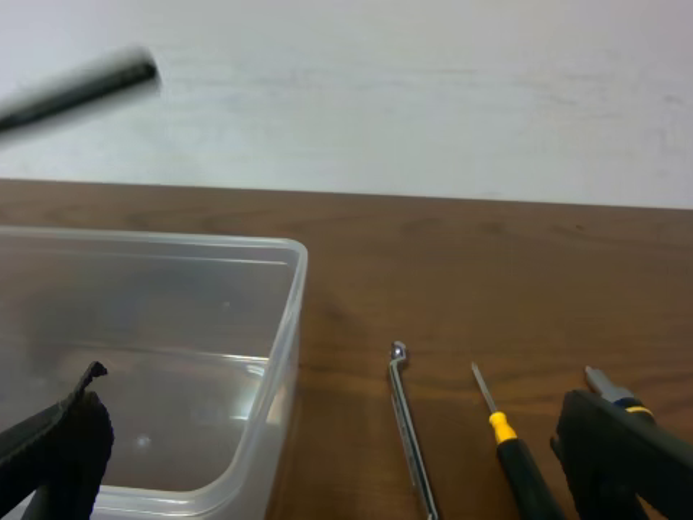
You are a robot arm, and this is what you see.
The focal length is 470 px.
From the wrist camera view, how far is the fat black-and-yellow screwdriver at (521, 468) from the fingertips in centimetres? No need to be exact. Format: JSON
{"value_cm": 21}

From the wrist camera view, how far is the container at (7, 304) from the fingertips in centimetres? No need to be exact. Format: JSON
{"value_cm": 37}

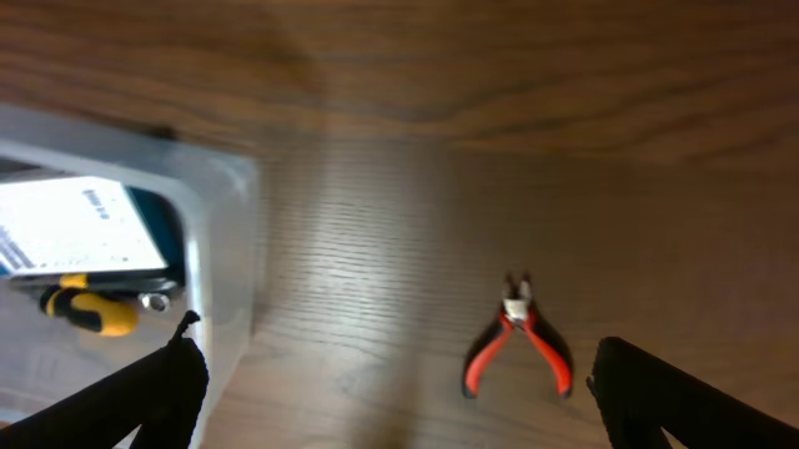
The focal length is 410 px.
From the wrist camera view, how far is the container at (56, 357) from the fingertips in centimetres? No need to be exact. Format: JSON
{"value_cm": 43}

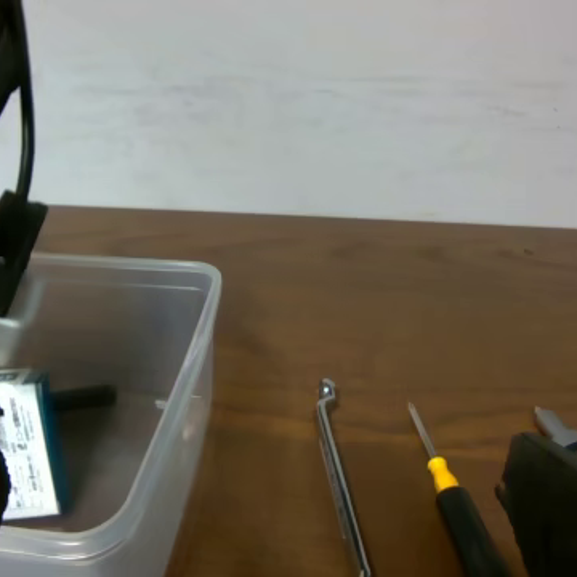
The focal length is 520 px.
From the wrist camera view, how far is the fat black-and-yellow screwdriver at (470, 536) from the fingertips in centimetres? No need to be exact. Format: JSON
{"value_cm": 21}

